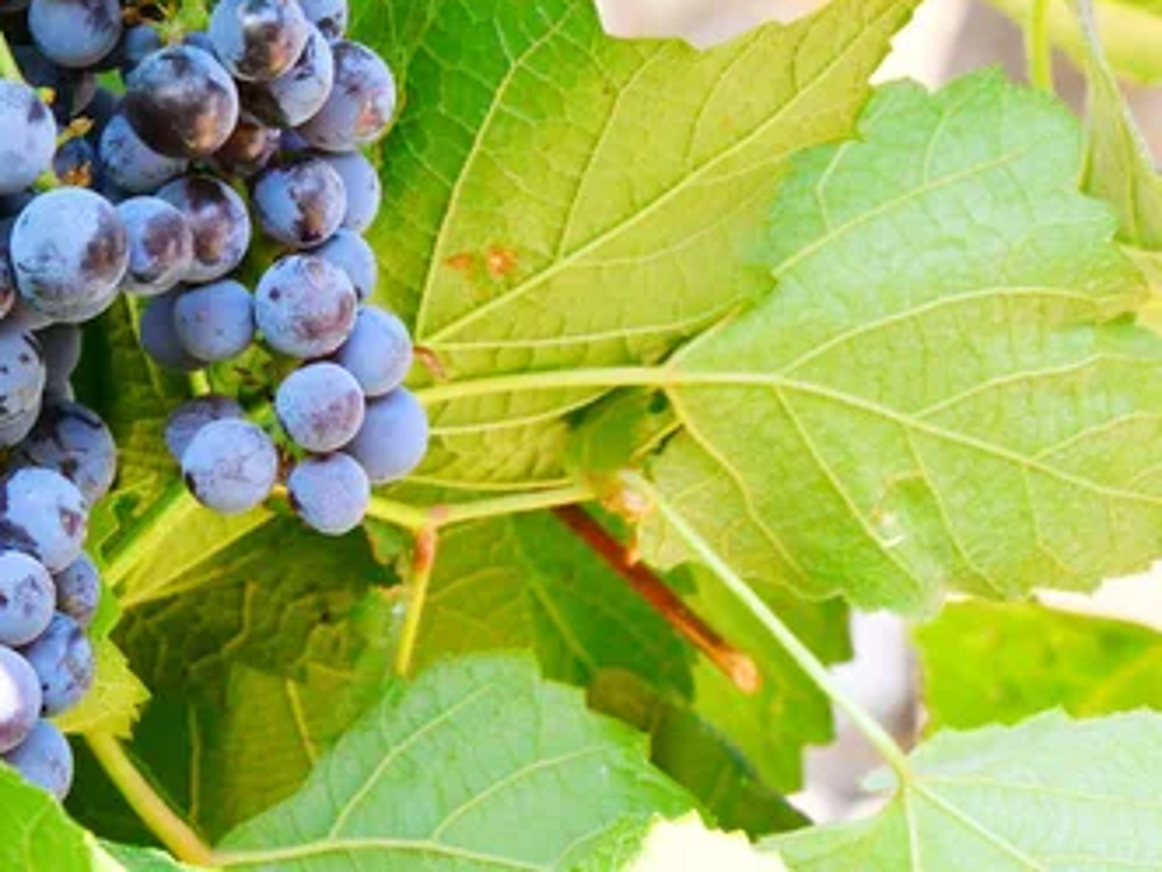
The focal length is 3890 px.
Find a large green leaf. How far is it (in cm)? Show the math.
Position in the image: (572, 173)
Opposite edges: (404, 488), (642, 40)
Size in pixels = sqrt((642 - 404)**2 + (488 - 40)**2) = 507 px
True size ~ 6.3 cm
Distance from the camera = focal length * true size / size in pixels = 3890 * 6.3 / 507 = 48.3 cm
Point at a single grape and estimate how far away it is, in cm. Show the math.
Position in the image: (68, 253)
Opposite edges: (68, 187), (71, 320)
Size in pixels = sqrt((71 - 68)**2 + (320 - 187)**2) = 133 px
True size ~ 1.4 cm
Distance from the camera = focal length * true size / size in pixels = 3890 * 1.4 / 133 = 40.9 cm
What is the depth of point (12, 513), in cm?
41.1
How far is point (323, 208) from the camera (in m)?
0.431
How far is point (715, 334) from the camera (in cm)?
49.8
